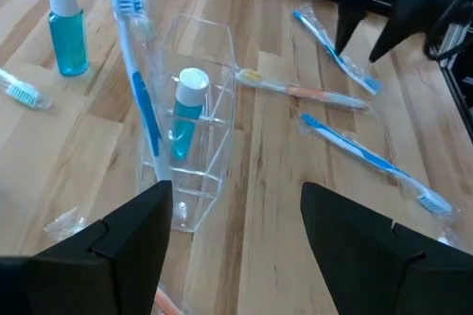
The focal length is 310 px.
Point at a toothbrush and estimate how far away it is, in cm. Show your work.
Position in the image: (432, 201)
Endpoints: (303, 114), (451, 214)
Span in pixels = √((451 − 303)² + (214 − 114)²) = 179 px
Actual span ≈ 19.1 cm
Distance from the camera = focal length × actual span / span in pixels = 310 × 19.1 / 179 = 33.1 cm
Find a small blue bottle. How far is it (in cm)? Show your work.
Position in the image: (67, 23)
Endpoints: (50, 30), (83, 26)
Span in pixels = √((83 − 50)² + (30 − 26)²) = 33 px
Actual span ≈ 2.9 cm
Distance from the camera = focal length × actual span / span in pixels = 310 × 2.9 / 33 = 27.2 cm
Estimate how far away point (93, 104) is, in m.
0.31
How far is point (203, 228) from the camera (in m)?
0.27
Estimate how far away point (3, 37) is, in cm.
32.9
